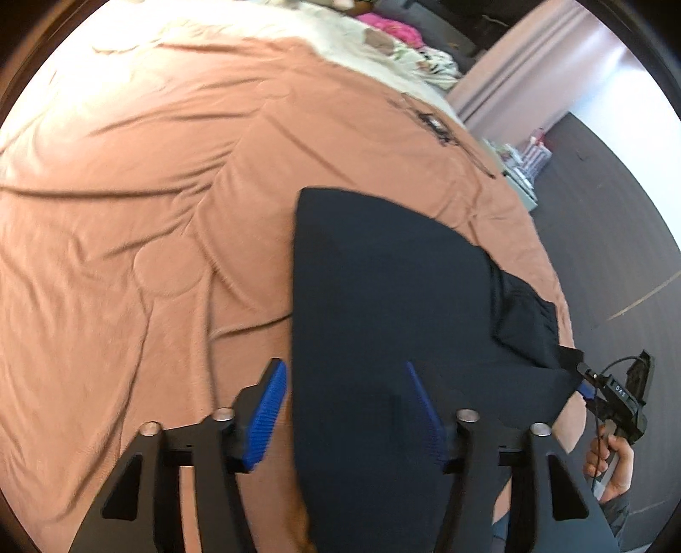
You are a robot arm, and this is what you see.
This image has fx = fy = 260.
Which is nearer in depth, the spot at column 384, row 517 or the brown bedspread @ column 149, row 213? the spot at column 384, row 517
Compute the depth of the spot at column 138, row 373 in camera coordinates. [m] ~0.109 m
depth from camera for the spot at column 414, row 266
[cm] ~21.4 cm
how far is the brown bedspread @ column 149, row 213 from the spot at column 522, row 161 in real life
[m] ~1.780 m
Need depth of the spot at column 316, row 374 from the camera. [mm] ~151 mm
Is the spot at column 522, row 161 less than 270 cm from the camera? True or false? true
